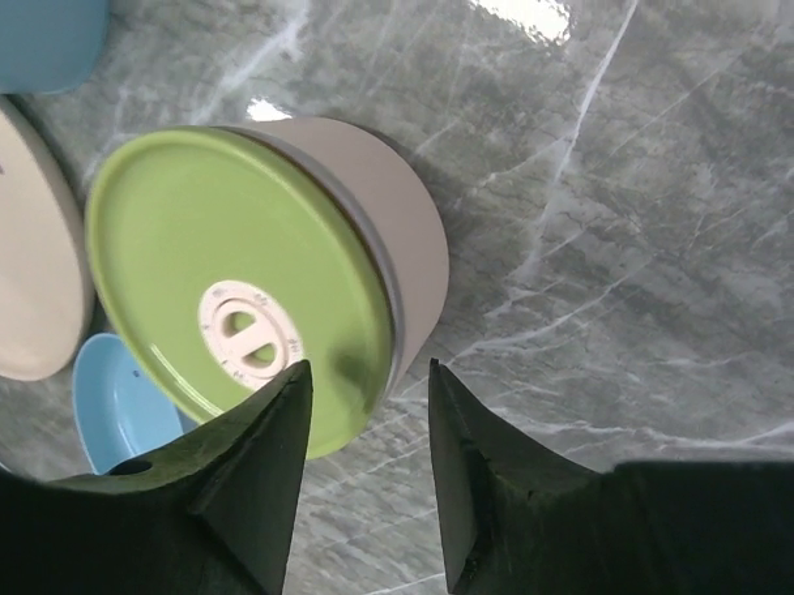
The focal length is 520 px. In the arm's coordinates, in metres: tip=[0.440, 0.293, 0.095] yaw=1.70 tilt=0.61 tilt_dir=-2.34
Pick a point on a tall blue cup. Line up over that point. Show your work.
Tall blue cup: at (20, 46)
Where the gripper would land: (367, 374)
Error right in the image ≈ -0.169 m
Error up in the image ≈ 0.093 m
Image right, in the arm's axes = (cos(yaw), sin(yaw)) = (cos(1.70), sin(1.70)) = (-0.129, 0.992)
Image up, in the arm's axes = (-sin(yaw), cos(yaw)) = (-0.992, -0.129)
Move = error right · image right + error up · image up = -0.169 · (-0.129, 0.992) + 0.093 · (-0.992, -0.129) = (-0.070, -0.180) m
New position = tip + move = (0.440, 0.293) + (-0.070, -0.180) = (0.370, 0.113) m
Length of the move = √((-0.070)² + (-0.180)²) = 0.193 m
Lined up before moving (within 0.02 m)? 0.193 ≥ 0.02, so no
